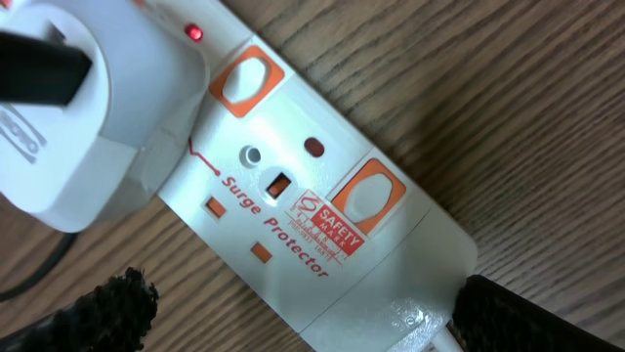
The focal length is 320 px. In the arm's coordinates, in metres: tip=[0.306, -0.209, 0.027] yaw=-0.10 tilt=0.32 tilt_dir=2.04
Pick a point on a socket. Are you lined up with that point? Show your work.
Socket: pixel (292, 235)
Where the gripper would land: (314, 275)
Offset right in the image ≈ -0.007 m
Offset up in the image ≈ 0.013 m
Image right, in the arm's axes = (cos(yaw), sin(yaw)) = (cos(-0.10), sin(-0.10)) = (0.995, -0.100)
Image up, in the arm's axes = (-sin(yaw), cos(yaw)) = (0.100, 0.995)
Move = offset right × image right + offset up × image up = -0.007 × (0.995, -0.100) + 0.013 × (0.100, 0.995) = (-0.006, 0.014) m
Goal = tip + move = (0.306, -0.209) + (-0.006, 0.014) = (0.300, -0.195) m
Distance to move = √((-0.006)² + 0.014²) = 0.015 m
Lined up (within 0.02 m)? 0.015 < 0.02, so yes
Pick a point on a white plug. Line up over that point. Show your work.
White plug: pixel (79, 116)
Where the gripper would land: (314, 275)
Offset right in the image ≈ -0.052 m
Offset up in the image ≈ 0.050 m
Image right, in the arm's axes = (cos(yaw), sin(yaw)) = (cos(-0.10), sin(-0.10)) = (0.995, -0.100)
Image up, in the arm's axes = (-sin(yaw), cos(yaw)) = (0.100, 0.995)
Move = offset right × image right + offset up × image up = -0.052 × (0.995, -0.100) + 0.050 × (0.100, 0.995) = (-0.047, 0.055) m
Goal = tip + move = (0.306, -0.209) + (-0.047, 0.055) = (0.259, -0.154) m
Distance to move = √((-0.047)² + 0.055²) = 0.072 m
Lined up already (within 0.02 m)? 0.072 ≥ 0.02, so no
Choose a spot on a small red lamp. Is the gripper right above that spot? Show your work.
Small red lamp: pixel (195, 31)
Where the gripper would land: (314, 275)
Offset right in the image ≈ -0.040 m
Offset up in the image ≈ 0.078 m
Image right, in the arm's axes = (cos(yaw), sin(yaw)) = (cos(-0.10), sin(-0.10)) = (0.995, -0.100)
Image up, in the arm's axes = (-sin(yaw), cos(yaw)) = (0.100, 0.995)
Move = offset right × image right + offset up × image up = -0.040 × (0.995, -0.100) + 0.078 × (0.100, 0.995) = (-0.032, 0.082) m
Goal = tip + move = (0.306, -0.209) + (-0.032, 0.082) = (0.274, -0.127) m
Distance to move = √((-0.032)² + 0.082²) = 0.088 m
Lined up (within 0.02 m)? 0.088 ≥ 0.02, so no
